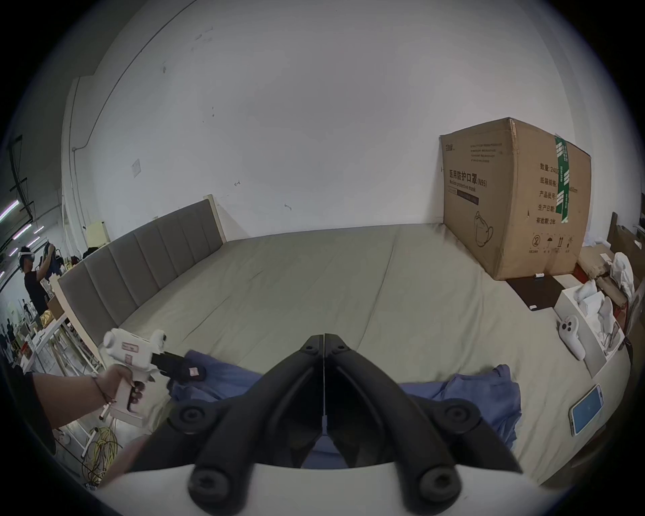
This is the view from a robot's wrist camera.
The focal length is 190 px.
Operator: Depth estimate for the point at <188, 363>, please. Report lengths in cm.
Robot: 31.2 cm
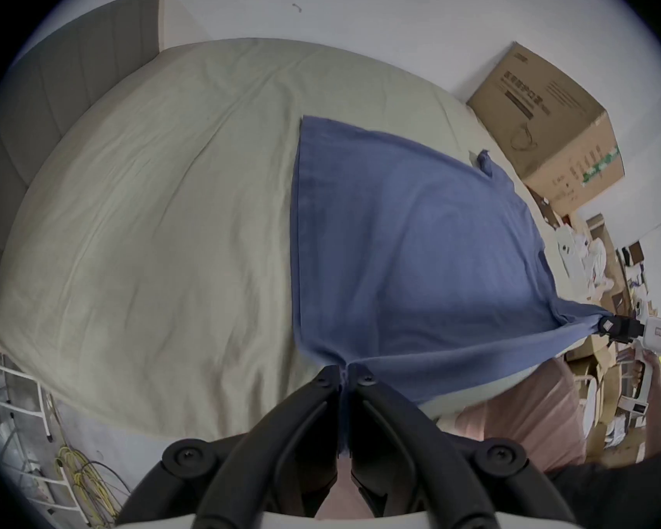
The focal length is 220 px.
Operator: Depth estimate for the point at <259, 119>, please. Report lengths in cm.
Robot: 30.9 cm
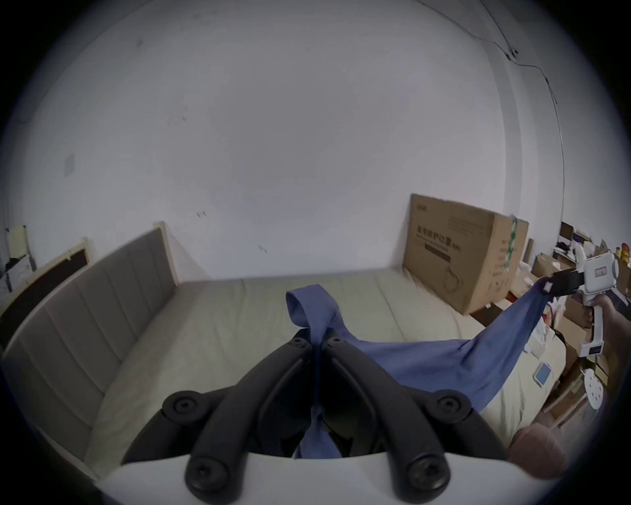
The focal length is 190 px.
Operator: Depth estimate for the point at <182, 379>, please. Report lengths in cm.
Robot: 39.6 cm
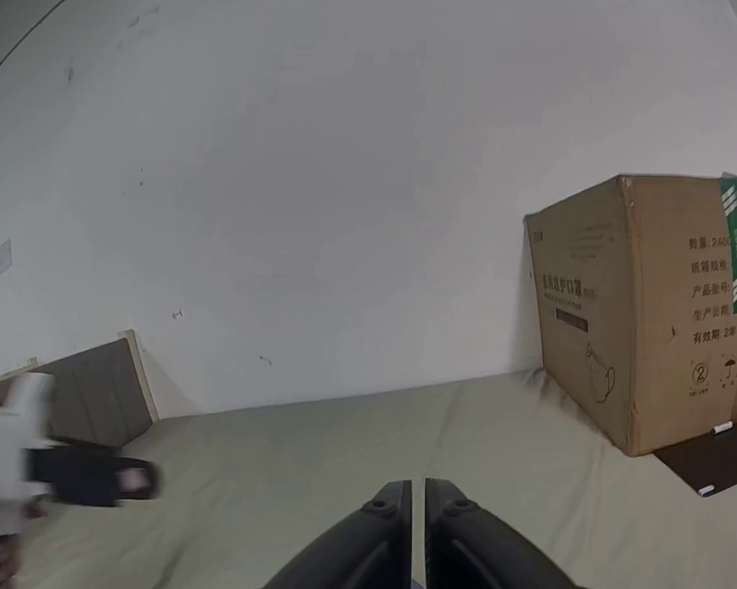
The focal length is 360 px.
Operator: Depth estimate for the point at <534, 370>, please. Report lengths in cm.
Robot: 103.7 cm
